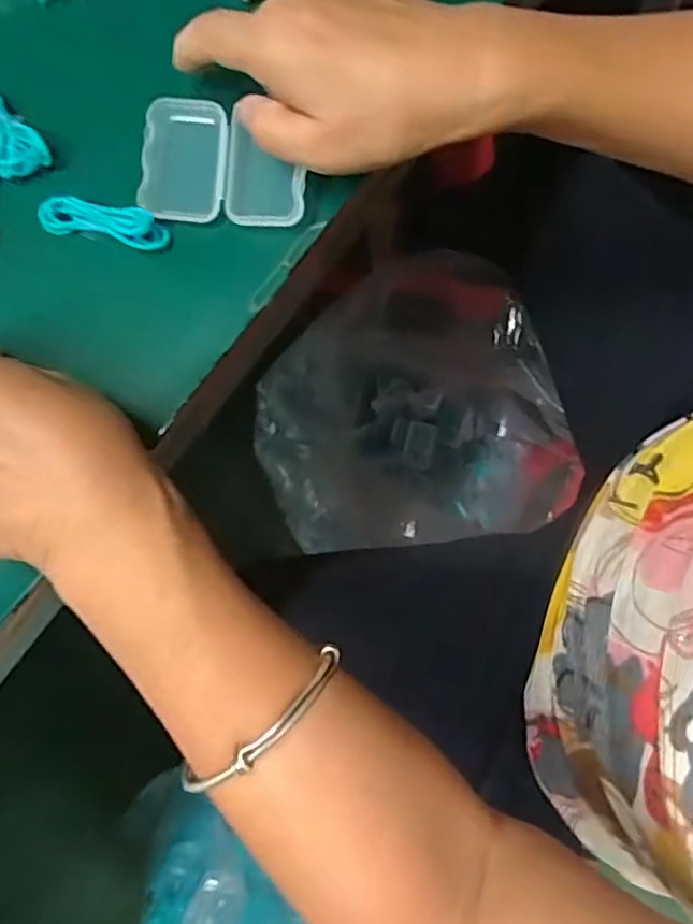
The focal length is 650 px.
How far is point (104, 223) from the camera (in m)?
0.29
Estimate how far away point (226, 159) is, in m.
0.29
